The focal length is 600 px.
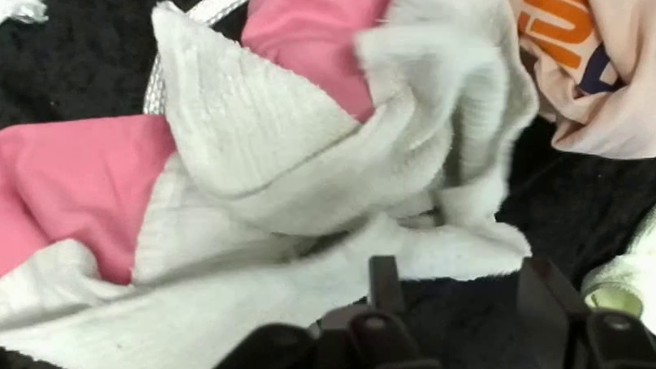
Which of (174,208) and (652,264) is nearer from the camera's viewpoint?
(174,208)

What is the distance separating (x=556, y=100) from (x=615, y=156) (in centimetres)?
5.8

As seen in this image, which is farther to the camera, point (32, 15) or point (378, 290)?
point (32, 15)

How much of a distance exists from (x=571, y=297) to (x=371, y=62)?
16.6 centimetres

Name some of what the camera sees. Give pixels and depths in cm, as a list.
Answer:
- pink cloth (68,169): 31.0 cm
- pale grey-white cloth (295,154): 26.2 cm

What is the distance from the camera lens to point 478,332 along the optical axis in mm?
405

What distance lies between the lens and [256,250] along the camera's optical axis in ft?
0.944

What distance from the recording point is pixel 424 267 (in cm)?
28.5

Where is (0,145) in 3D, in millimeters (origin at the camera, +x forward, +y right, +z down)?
(304, -162, -19)

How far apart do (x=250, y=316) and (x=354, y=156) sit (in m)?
0.093

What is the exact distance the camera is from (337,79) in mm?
293

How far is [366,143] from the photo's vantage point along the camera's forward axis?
0.857ft

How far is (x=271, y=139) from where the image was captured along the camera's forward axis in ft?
0.856

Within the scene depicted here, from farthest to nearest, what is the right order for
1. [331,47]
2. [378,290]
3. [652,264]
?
[652,264] → [331,47] → [378,290]

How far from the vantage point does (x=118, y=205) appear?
1.037ft

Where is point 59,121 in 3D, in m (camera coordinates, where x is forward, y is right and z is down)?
(0.323, -0.141, -0.033)

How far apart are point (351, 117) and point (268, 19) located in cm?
8.1

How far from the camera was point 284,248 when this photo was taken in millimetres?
289
